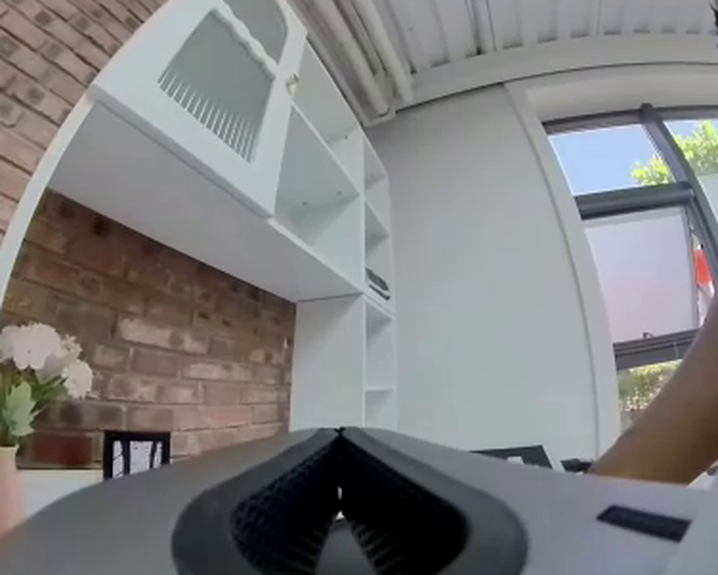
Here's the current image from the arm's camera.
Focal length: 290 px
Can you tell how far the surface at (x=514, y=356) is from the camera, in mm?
1148 millimeters.
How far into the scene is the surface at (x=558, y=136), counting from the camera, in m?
1.662 meters.
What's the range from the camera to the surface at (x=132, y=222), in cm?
43.1 centimeters.
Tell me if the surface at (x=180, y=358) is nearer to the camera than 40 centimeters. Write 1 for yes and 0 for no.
0
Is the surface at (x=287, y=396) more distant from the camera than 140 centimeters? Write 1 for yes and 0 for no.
0
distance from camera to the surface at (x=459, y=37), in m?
1.504 meters.
